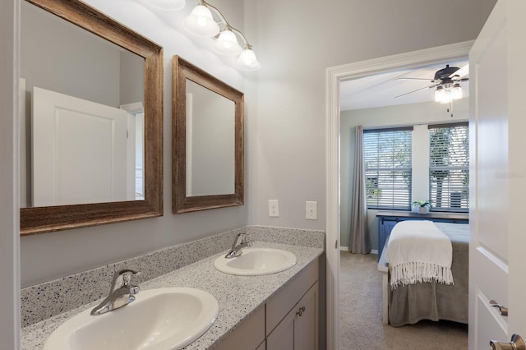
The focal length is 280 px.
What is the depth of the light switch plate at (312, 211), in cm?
185.4
